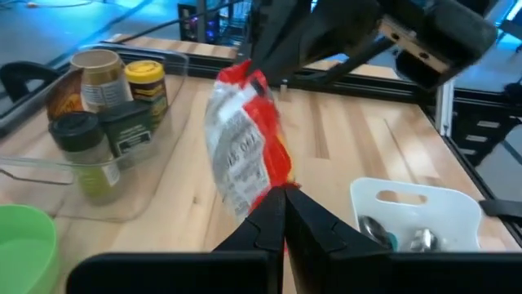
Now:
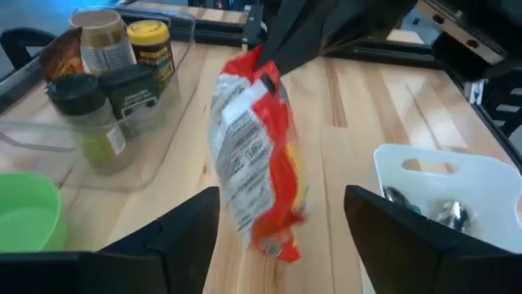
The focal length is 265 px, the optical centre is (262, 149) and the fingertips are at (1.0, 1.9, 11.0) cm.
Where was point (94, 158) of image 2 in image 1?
[89, 191]
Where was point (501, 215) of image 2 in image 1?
[465, 241]
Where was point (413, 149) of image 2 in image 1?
[387, 182]
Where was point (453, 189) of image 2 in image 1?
[424, 217]
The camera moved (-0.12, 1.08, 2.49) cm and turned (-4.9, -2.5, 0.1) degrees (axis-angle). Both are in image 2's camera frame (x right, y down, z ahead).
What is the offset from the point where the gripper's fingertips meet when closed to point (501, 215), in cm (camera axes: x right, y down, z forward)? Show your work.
Match in image 1: (465, 241)
Lens distortion: small
Without the rotation = (465, 241) rotated by (4.9, 2.5, -0.1) degrees = (478, 219)
Disparity in x = 478 − 501 = -23 px
Pixels from centre = 478 − 262 = 216 px
Depth = (focal length × move right − pixels from centre × move ahead) ÷ disparity = (265 × (-0.12) − 216 × 2.49) ÷ (-23) = (-31.8 − 537.84) ÷ (-23) = -569.64 ÷ (-23) = 24.8 cm
Right of the camera ≈ 22.6 cm
Down from the camera ≈ 6.2 cm
From the fingertips = (right, down, depth) − fingertips = (22.6, 6.2, 24.8) − (1.0, 1.9, 11.0) = (21.6, 4.3, 13.8) cm
Between the fingers? no
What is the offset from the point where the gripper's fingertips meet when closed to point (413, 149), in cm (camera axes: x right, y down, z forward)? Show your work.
Match in image 1: (387, 182)
Lens distortion: small, but the parallax is too slight for a reliable depth
Depth ≈ 26.0 cm
Right of the camera ≈ 15.0 cm
Down from the camera ≈ -0.1 cm
From the fingertips = (right, down, depth) − fingertips = (15.0, -0.1, 26.0) − (1.0, 1.9, 11.0) = (14.0, -2.0, 15.0) cm
Between the fingers? no
